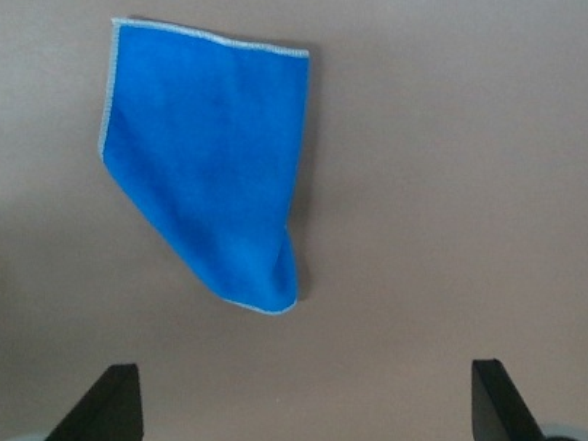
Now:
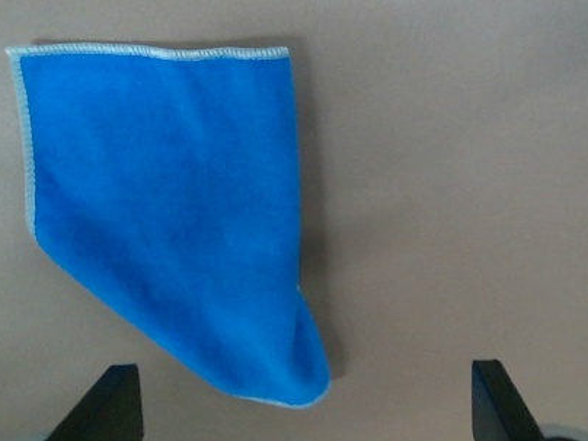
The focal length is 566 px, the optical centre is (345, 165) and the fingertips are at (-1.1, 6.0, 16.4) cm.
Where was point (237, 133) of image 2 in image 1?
[263, 105]
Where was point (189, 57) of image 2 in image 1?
[240, 46]
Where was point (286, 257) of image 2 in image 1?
[282, 198]
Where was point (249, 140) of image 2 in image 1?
[271, 111]
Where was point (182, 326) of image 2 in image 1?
[196, 239]
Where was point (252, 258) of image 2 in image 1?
[257, 196]
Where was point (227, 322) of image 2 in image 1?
[230, 242]
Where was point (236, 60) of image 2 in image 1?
[272, 54]
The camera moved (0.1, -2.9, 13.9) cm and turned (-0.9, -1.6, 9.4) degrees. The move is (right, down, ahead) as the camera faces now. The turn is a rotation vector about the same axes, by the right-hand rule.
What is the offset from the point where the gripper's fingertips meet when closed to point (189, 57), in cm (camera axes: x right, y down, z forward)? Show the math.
Match in image 1: (240, 46)
Lens distortion: small
Corrected for the turn = (240, 46) rotated by (0.9, 1.6, -9.4) degrees = (237, 55)
Disparity in x = 237 - 189 = 48 px
Pixels from centre = 237 - 345 = -108 px
Depth = (focal length * move right - pixels from centre * move ahead) / disparity = (566 * 0.1 - (-108) * 13.9) / 48 = (56.6 - (-1501.2)) / 48 = 1557.8 / 48 = 32.5 cm
Right of the camera = (x - centre x) * depth / focal length = (189 - 345) * 32.5 / 566 = -9.0 cm
Down from the camera = (y - centre y) * depth / focal length = (57 - 165) * 32.5 / 566 = -6.2 cm
From the fingertips = (right, down, depth) - fingertips = (-9.0, -6.2, 32.5) - (-1.1, 6.0, 16.4) = (-7.9, -12.2, 16.1) cm
Between the fingers? no
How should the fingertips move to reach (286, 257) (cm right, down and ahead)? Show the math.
Match in image 1: (282, 198)
Lens distortion: small
Corrected for the turn = (282, 198) rotated by (0.9, 1.6, -9.4) degrees = (303, 198)
Disparity in y = 198 - 257 = -59 px
Pixels from centre = 198 - 165 = 33 px
Depth = (focal length * move down - pixels from centre * move ahead) / disparity = (566 * (-2.9) - 33 * 13.9) / (-59) = (-1641.4 - 458.7) / (-59) = -2100.1 / (-59) = 35.6 cm
Right of the camera = (x - centre x) * depth / focal length = (286 - 345) * 35.6 / 566 = -3.7 cm
Down from the camera = (y - centre y) * depth / focal length = (257 - 165) * 35.6 / 566 = 5.8 cm
From the fingertips = (right, down, depth) - fingertips = (-3.7, 5.8, 35.6) - (-1.1, 6.0, 16.4) = (-2.6, -0.2, 19.2) cm
Between the fingers? no
